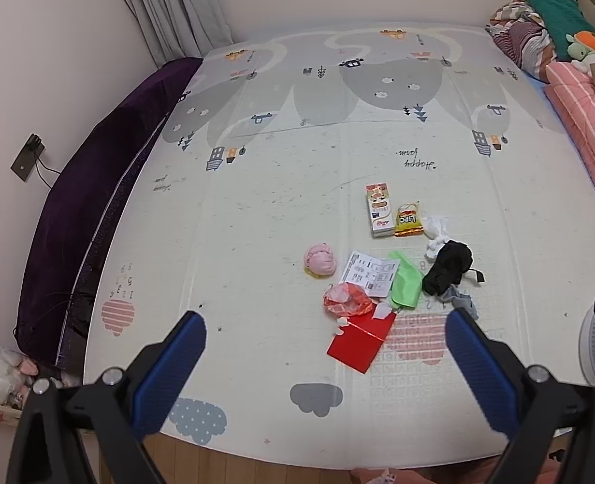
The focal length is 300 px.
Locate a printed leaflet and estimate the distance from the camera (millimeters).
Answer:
[369, 273], 630 millimeters

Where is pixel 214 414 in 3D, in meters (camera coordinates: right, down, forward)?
(-0.189, 0.378, 0.555)

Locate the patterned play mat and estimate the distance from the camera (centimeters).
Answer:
(275, 168), 82.9 centimeters

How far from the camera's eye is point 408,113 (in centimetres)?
81.7

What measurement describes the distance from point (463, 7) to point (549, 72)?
70.1cm

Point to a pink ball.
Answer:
[321,258]

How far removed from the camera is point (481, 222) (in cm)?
61.1

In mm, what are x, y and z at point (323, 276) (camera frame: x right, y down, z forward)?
(56, 77, 652)

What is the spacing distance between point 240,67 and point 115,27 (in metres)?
0.767

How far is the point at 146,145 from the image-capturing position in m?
1.080

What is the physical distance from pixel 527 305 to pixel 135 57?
1952 millimetres

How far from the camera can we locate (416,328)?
1.812 ft

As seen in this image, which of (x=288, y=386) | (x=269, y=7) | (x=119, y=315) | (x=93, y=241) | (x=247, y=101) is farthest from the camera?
(x=269, y=7)

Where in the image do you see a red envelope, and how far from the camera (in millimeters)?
(362, 342), 533 millimeters

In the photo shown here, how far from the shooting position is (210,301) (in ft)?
2.246

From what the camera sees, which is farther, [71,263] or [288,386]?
[71,263]

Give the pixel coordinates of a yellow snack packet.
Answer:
(409, 219)

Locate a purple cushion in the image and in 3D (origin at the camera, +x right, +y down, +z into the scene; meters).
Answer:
(96, 206), at (-0.714, -0.114, 0.865)

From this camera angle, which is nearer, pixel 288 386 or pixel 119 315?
pixel 288 386

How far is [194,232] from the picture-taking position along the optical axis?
0.794m

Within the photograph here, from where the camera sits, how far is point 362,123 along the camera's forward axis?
833mm

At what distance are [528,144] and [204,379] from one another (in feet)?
3.619

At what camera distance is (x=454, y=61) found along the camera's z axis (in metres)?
0.924
